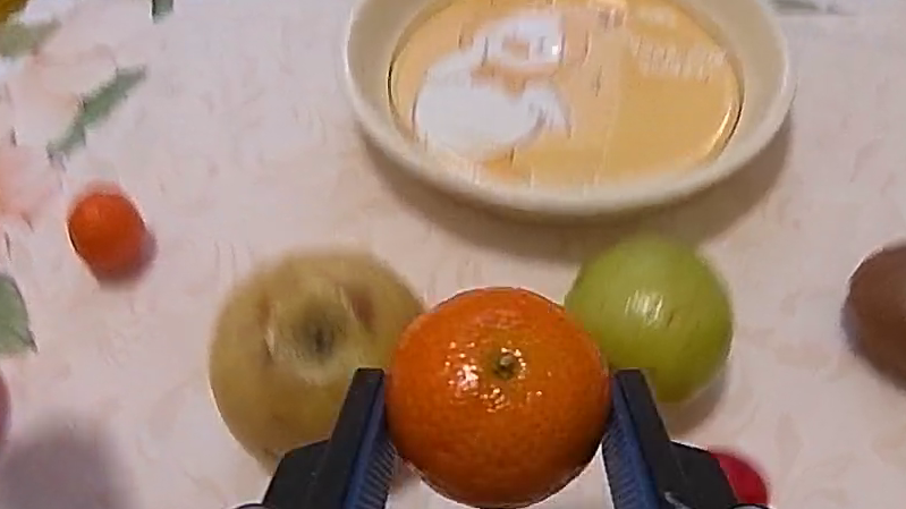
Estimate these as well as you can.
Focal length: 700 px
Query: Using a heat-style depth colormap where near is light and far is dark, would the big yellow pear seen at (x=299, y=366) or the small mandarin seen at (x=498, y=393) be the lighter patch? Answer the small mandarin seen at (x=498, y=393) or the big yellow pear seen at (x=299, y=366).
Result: the small mandarin
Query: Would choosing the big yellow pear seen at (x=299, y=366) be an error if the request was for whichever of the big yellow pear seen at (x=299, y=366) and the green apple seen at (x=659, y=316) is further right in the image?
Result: yes
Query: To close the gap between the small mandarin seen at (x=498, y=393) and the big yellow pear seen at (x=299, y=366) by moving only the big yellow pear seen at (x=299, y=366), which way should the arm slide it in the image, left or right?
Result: right
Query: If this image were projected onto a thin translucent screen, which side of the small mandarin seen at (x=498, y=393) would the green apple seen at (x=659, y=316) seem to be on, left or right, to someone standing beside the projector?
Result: right
